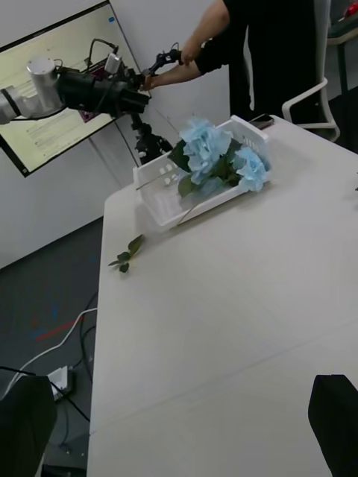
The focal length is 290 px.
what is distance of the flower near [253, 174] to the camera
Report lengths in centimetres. 72.3
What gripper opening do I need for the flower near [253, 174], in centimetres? 6.8
